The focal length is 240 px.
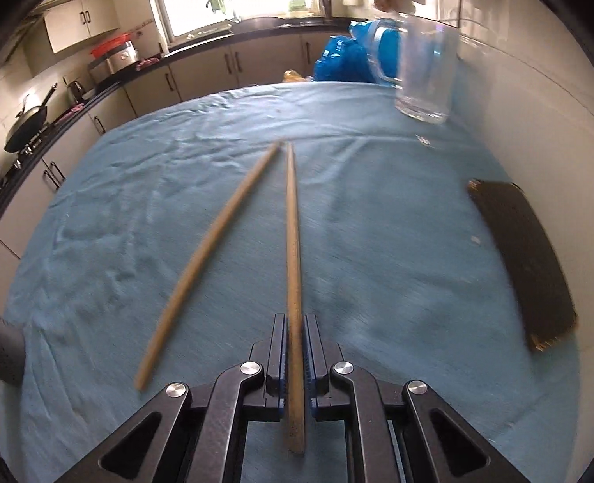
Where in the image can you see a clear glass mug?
[426, 64]

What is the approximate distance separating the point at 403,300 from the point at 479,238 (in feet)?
0.305

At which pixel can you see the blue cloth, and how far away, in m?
(140, 224), 0.183 m

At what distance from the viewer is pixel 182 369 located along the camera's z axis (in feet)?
0.369

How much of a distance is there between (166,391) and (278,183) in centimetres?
16.8

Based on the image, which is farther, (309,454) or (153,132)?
(153,132)

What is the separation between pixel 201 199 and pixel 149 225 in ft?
0.172

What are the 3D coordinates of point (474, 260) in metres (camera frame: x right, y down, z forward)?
(0.130, 0.011, 0.140)

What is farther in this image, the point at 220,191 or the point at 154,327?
the point at 220,191

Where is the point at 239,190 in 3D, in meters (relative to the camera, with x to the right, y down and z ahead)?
(-0.047, -0.042, 0.188)

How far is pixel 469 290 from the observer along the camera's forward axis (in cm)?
12.7

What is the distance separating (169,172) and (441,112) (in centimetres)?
35.3

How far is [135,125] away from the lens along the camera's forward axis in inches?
13.76

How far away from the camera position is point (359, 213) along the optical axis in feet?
0.555

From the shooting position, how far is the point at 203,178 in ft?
0.682

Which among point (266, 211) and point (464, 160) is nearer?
point (266, 211)

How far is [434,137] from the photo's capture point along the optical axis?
0.234 m

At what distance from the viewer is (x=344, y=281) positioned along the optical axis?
139mm

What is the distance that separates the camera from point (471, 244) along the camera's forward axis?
0.483 feet
